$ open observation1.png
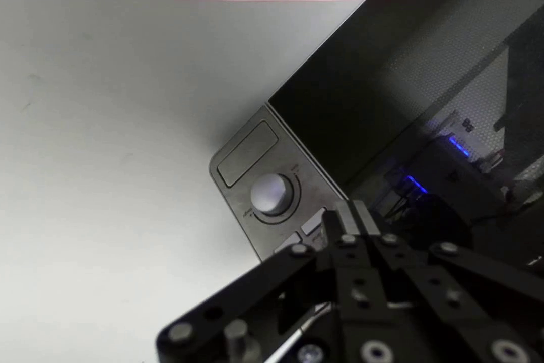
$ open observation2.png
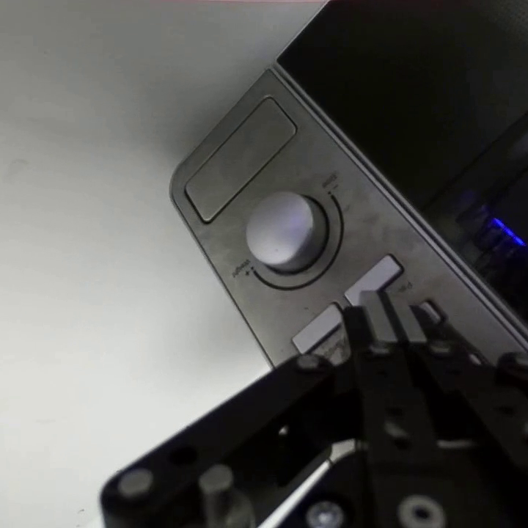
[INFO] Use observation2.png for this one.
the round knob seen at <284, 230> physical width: 3.1 centimetres
